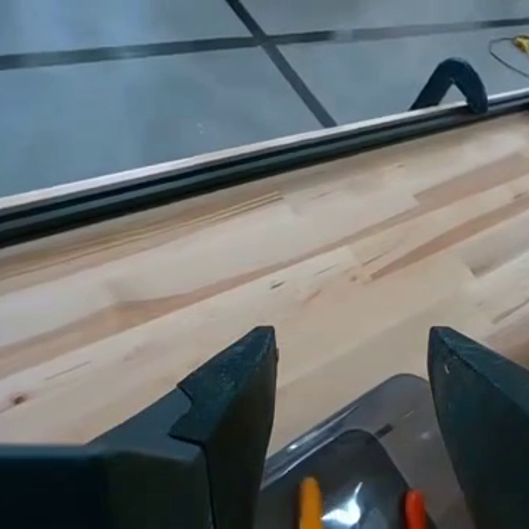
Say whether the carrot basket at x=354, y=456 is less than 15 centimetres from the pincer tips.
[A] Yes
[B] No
[B]
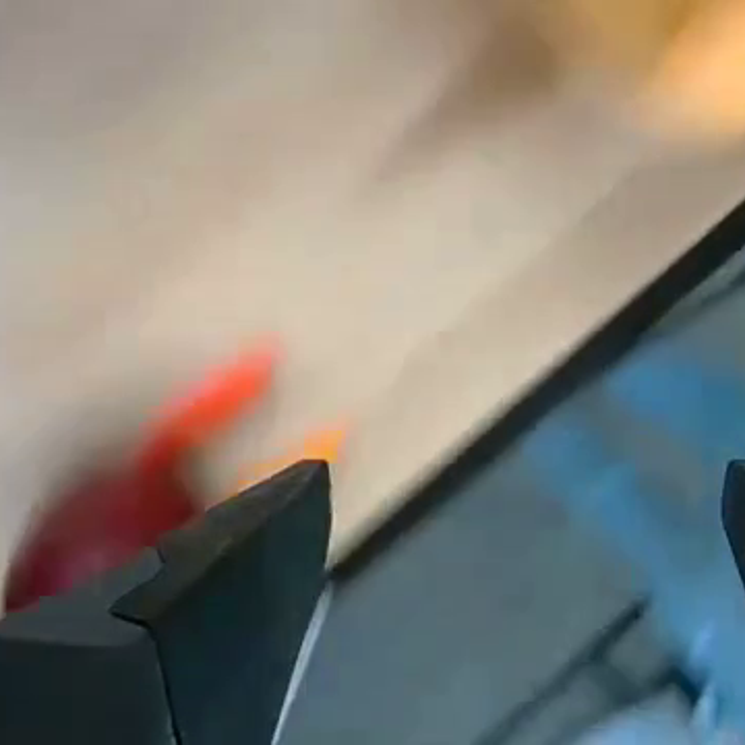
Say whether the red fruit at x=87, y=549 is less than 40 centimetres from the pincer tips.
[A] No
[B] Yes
[B]
